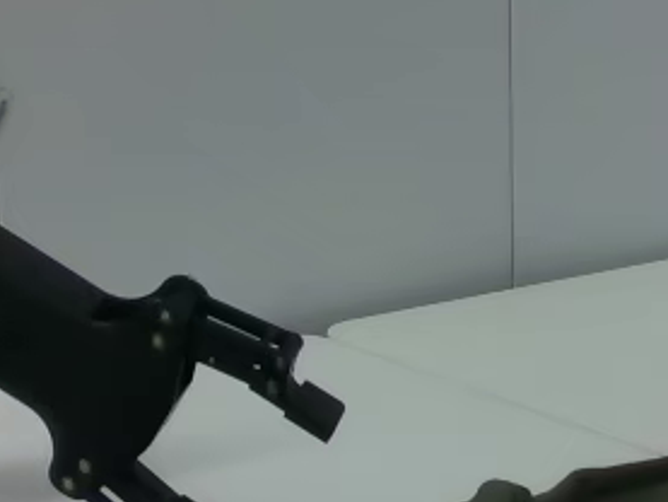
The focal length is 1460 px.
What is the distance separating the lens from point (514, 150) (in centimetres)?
106.8

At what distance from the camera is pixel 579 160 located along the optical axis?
3.619 feet

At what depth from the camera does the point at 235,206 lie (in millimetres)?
955

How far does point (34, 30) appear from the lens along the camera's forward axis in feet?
2.841

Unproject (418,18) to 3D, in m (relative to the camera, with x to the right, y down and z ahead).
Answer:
(0.058, -0.161, 1.005)

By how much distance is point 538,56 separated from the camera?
106.5 centimetres

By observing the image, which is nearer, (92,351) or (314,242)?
(92,351)

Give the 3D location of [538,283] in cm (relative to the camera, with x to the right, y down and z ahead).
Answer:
(15.5, 2.5, 110.0)

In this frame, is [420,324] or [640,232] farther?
[640,232]

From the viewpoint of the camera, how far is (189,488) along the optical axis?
2.222ft

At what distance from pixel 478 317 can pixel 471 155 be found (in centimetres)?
12.7

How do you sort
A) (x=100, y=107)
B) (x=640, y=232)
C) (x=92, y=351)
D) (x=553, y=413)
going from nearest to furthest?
(x=92, y=351) → (x=553, y=413) → (x=100, y=107) → (x=640, y=232)

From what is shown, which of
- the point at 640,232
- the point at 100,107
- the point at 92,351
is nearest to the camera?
the point at 92,351

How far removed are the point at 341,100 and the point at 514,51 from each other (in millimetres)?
150

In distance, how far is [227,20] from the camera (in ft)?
3.049

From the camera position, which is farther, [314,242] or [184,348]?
[314,242]

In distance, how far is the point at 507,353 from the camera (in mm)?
896

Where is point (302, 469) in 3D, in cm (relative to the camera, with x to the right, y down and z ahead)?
(-1.5, 10.4, 69.8)

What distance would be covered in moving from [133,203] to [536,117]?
12.76 inches

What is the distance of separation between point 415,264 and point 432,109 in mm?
111

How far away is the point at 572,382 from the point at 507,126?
29.1cm

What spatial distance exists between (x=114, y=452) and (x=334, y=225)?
1.560 ft

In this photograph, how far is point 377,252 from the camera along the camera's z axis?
102.0 cm
